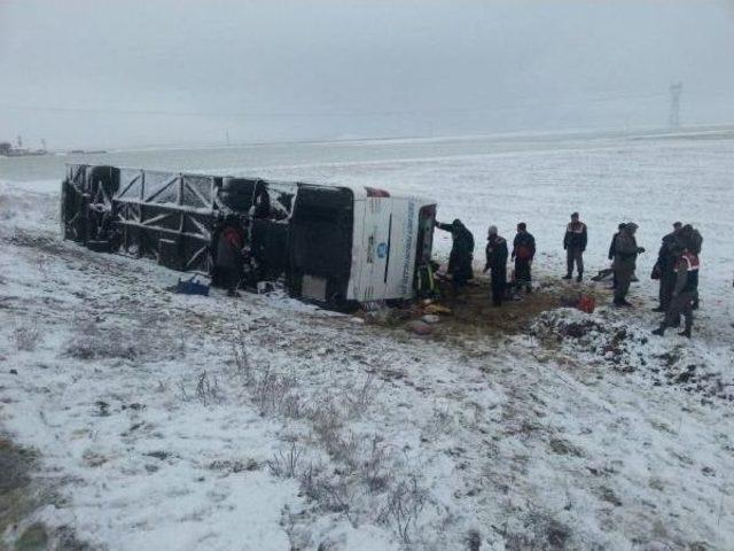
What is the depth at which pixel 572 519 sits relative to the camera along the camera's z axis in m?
5.11

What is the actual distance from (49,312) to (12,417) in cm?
363

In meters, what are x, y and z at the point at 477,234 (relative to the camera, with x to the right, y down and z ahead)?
(4.03, -1.48, 21.05)

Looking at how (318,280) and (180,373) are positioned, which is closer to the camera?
(180,373)

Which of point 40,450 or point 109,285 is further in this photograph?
point 109,285

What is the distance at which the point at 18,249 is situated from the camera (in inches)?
549

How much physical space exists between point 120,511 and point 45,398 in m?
2.13

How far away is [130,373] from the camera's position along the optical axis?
6828 millimetres

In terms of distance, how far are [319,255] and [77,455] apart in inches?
273

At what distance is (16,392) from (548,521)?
17.4 feet

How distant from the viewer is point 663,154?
166 feet

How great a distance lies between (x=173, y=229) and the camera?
1405cm

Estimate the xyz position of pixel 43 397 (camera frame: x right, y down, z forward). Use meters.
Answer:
(-3.30, 1.24, 5.88)

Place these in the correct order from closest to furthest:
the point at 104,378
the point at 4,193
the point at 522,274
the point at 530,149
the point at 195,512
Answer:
the point at 195,512 < the point at 104,378 < the point at 522,274 < the point at 4,193 < the point at 530,149

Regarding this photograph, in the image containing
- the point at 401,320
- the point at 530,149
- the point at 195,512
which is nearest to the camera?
the point at 195,512

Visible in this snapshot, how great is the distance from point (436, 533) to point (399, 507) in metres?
0.34

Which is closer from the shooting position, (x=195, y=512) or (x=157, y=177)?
(x=195, y=512)

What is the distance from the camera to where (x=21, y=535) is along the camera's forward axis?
402cm

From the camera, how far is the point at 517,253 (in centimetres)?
1302

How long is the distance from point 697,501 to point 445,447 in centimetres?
251

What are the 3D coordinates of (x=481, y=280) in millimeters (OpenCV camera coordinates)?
(2846, 129, 14406)

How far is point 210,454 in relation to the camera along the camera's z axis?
5273 mm

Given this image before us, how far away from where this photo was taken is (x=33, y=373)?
20.8ft
